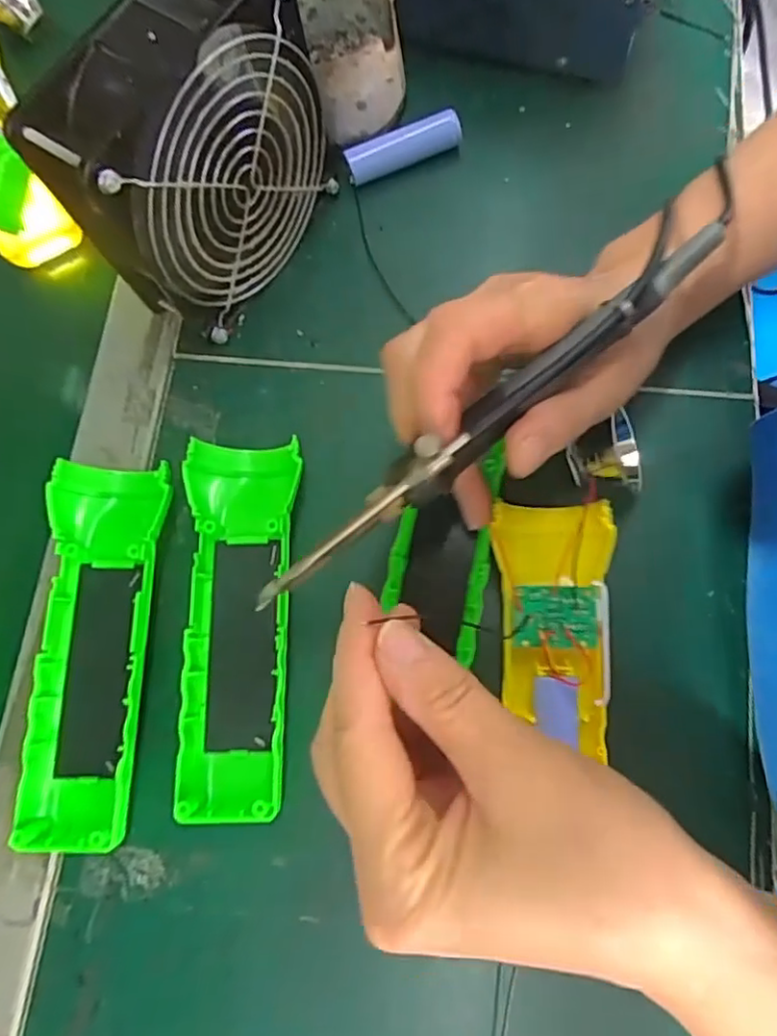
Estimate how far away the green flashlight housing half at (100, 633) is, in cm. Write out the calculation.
Edge pixels: (110, 469), (71, 855)
Real size parallel to the image plane: about 17.0 cm
Apparent size = sqrt((110 - 71)^2 + (855 - 469)^2) = 388 px
Focal length: about 620 px
Depth = focal length * real size / apparent size = 620 * 17.0 / 388 = 27.2 cm
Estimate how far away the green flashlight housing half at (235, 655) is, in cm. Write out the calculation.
Edge pixels: (243, 448), (230, 825)
Real size parallel to the image plane: about 16.8 cm
Apparent size = sqrt((243 - 230)^2 + (825 - 448)^2) = 377 px
Depth = focal length * real size / apparent size = 620 * 16.8 / 377 = 27.6 cm
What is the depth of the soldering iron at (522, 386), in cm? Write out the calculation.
Edge pixels: (258, 609), (727, 172)
Real size parallel to the image plane: about 22.2 cm
Apparent size = sqrt((727 - 258)^2 + (609 - 172)^2) = 641 px
Depth = focal length * real size / apparent size = 620 * 22.2 / 641 = 21.5 cm
